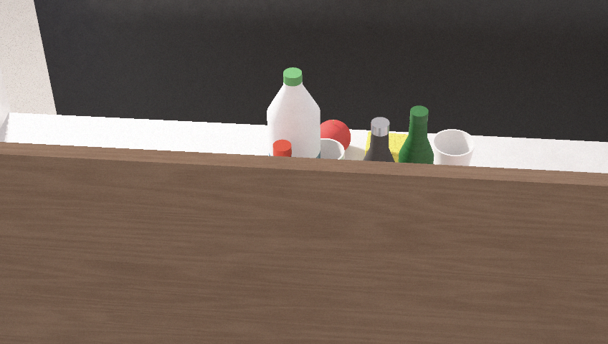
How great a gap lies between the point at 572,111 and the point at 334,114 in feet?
1.743

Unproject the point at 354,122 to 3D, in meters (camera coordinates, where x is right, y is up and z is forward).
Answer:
(0.116, 0.114, 2.475)

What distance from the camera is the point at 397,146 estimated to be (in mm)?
2015

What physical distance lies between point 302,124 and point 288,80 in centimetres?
7.7

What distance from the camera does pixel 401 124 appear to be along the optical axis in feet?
8.091

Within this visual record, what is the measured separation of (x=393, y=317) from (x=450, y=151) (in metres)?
0.811

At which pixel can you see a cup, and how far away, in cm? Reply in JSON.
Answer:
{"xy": [453, 147], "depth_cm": 199.0}

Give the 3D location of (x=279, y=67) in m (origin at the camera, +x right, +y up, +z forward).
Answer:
(-0.053, 0.232, 2.397)

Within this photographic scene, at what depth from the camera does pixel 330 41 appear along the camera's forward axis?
2.340m

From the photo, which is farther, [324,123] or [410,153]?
[324,123]

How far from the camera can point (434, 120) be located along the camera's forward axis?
96.48 inches

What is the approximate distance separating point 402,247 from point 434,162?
823 mm

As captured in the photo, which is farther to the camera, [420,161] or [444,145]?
[444,145]

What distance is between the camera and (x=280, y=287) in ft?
3.986

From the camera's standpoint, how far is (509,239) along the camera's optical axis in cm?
113.3

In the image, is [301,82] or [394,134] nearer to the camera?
[301,82]

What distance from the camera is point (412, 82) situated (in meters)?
2.387

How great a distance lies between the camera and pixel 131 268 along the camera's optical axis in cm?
121.8
